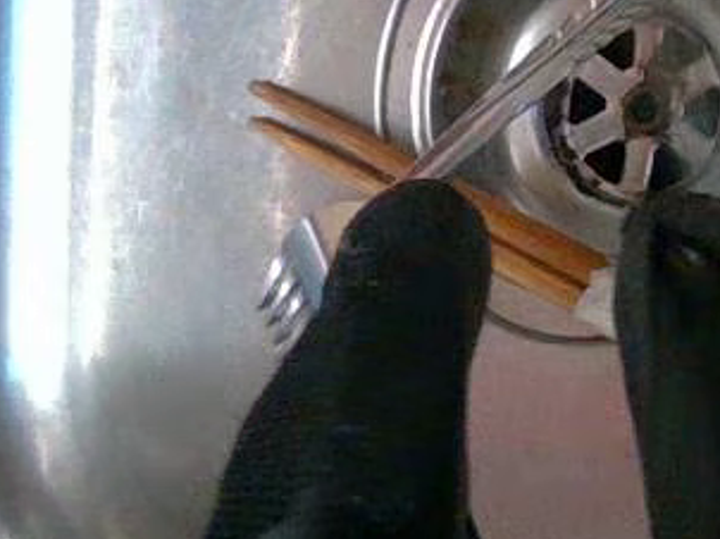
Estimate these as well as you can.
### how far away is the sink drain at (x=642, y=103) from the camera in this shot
Around 0.196 metres

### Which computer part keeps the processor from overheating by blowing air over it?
The cooling fan

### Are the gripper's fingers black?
Yes, they are black.

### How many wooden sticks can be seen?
There are two wooden sticks.

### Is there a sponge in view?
No, there is no sponge in view.

